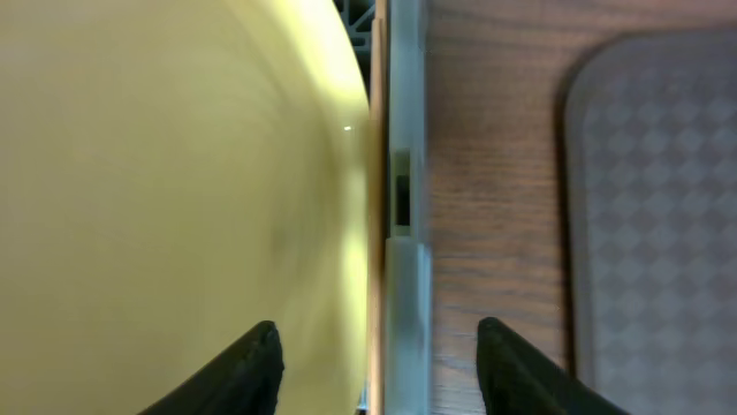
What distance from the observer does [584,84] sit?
0.710ft

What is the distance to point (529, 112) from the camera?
22.1cm

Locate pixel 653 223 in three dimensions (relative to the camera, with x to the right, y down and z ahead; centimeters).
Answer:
(15.5, 0.8, 20.4)

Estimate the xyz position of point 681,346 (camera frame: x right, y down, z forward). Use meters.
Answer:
(0.164, 0.073, 0.196)

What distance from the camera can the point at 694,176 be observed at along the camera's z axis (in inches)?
8.04

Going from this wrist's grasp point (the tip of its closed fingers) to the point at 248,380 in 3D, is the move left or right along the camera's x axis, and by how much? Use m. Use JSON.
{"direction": "left", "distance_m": 0.024}

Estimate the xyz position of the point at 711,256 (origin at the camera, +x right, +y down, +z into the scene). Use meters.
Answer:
(0.182, 0.026, 0.199)

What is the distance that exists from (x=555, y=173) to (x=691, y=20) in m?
0.119

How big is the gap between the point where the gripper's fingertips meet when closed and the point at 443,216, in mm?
136

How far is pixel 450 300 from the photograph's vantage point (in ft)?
0.704

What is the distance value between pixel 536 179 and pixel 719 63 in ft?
0.391

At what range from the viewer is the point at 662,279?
20.0 centimetres

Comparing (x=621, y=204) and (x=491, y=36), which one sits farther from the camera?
(x=491, y=36)

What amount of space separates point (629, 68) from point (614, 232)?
9.6 centimetres

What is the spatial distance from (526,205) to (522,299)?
53mm

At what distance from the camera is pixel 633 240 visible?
0.671 ft

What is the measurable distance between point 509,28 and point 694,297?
0.184 meters

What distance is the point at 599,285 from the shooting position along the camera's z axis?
204 mm

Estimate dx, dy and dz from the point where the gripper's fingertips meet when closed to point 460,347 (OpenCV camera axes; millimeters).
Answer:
(51, 45, 116)

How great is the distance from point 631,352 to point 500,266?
0.081 m

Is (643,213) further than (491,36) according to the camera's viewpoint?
No

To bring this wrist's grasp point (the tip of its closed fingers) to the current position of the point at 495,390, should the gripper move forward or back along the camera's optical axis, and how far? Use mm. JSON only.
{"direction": "back", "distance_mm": 30}

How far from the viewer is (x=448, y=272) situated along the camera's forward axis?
0.216 m

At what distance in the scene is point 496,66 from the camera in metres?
0.227
